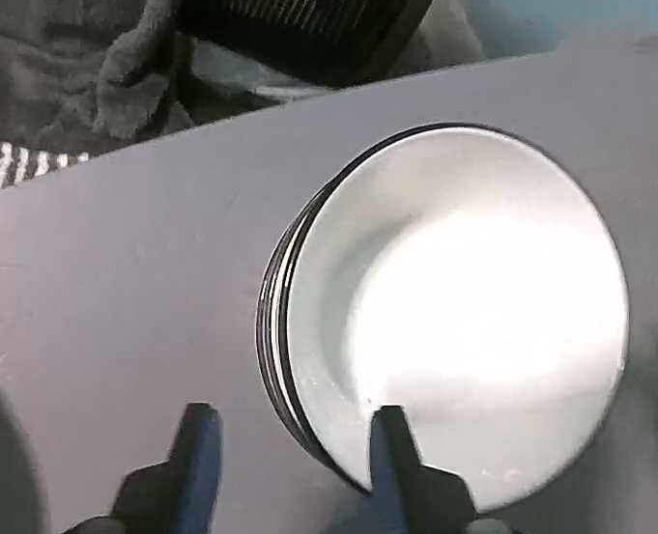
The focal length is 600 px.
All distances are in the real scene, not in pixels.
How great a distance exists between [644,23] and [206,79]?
366mm

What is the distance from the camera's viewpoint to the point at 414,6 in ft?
0.847

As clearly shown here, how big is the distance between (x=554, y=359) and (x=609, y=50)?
0.214 meters

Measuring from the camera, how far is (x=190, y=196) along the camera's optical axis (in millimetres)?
233

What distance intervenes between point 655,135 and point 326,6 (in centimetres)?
20.4

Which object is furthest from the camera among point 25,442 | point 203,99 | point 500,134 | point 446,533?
point 203,99

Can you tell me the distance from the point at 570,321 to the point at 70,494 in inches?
7.75

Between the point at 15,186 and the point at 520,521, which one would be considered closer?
the point at 15,186

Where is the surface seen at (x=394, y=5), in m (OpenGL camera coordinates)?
(0.033, 0.126, -0.265)

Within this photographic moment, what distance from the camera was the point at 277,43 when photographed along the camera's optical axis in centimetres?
37.3

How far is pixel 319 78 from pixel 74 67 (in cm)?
18.8

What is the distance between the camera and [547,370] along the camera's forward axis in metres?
0.183

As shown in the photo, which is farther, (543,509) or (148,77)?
(148,77)

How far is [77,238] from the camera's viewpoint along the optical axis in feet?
0.721

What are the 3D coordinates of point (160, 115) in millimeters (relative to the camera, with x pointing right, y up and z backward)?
(-124, 113, -417)

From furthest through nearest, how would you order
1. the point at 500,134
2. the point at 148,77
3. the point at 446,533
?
the point at 148,77 > the point at 500,134 > the point at 446,533

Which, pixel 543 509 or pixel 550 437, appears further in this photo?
pixel 543 509

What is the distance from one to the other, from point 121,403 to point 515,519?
18.6 cm

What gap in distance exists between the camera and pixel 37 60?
0.396 m

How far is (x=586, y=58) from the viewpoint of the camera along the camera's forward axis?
29.4cm

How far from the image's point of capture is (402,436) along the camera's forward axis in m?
0.108

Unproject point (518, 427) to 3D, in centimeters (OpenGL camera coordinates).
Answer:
(6.2, -5.2, -18.0)

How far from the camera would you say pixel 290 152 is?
0.806 ft
